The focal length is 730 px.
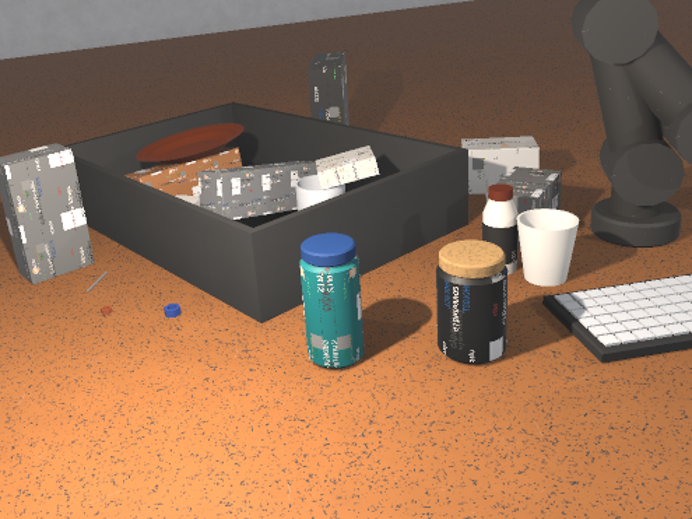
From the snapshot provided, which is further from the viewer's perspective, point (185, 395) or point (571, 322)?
point (571, 322)

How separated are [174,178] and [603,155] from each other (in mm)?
671

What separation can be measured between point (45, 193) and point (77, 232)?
7.9cm

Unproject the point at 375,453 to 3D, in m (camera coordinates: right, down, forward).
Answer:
(0.025, 0.174, 0.676)

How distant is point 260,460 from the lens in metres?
0.673

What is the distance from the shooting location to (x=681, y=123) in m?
0.926

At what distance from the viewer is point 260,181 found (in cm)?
112.1

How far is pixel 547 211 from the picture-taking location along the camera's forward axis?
965 millimetres

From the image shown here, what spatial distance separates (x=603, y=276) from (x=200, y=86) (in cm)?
165.0

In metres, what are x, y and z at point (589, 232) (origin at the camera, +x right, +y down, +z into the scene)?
(0.347, -0.040, 1.086)

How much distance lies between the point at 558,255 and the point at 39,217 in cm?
69.9

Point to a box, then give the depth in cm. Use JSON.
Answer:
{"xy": [347, 167], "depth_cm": 106.8}

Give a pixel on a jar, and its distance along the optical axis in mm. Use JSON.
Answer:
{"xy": [332, 300], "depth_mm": 759}

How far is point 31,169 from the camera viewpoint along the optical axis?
0.980m

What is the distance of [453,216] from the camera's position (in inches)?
43.63

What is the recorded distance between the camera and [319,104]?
1329mm

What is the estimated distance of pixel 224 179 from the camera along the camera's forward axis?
1.070 m
